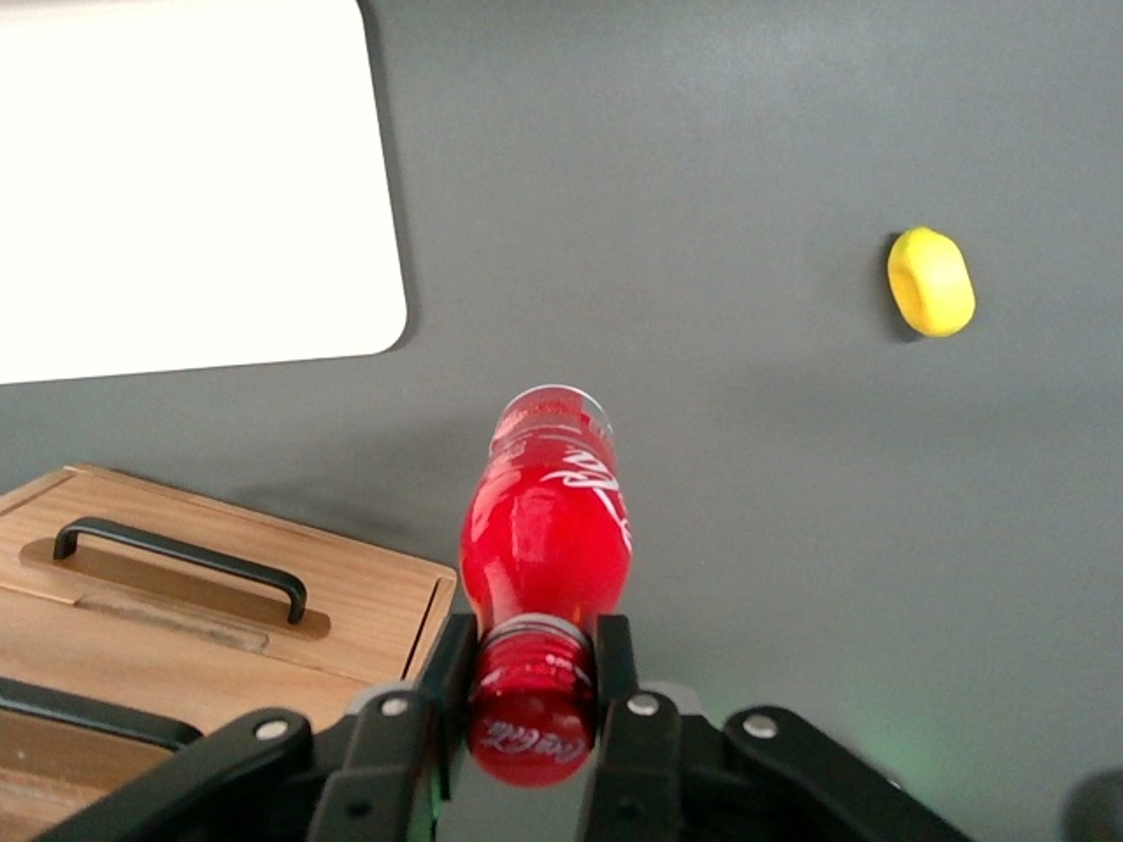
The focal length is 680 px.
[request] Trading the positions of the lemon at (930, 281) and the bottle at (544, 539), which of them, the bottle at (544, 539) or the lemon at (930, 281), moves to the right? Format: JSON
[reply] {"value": "the bottle"}
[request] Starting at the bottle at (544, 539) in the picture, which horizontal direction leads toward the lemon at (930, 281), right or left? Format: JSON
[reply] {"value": "right"}
